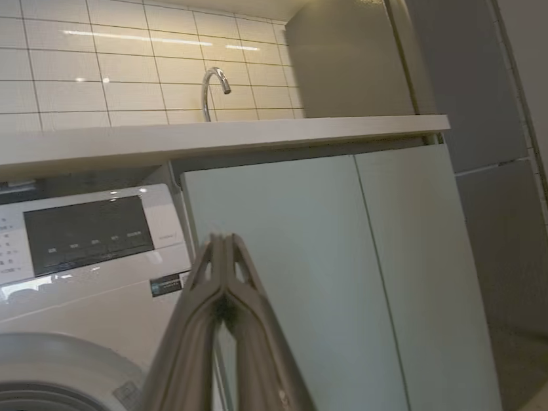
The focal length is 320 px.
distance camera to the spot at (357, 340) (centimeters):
59
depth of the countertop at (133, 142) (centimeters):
41
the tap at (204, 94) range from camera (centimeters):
88
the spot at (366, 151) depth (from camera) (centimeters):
73
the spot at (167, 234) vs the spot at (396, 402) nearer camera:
spot at (167, 234)
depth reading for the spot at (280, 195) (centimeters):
54
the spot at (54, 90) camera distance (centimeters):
64
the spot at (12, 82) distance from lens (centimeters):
59
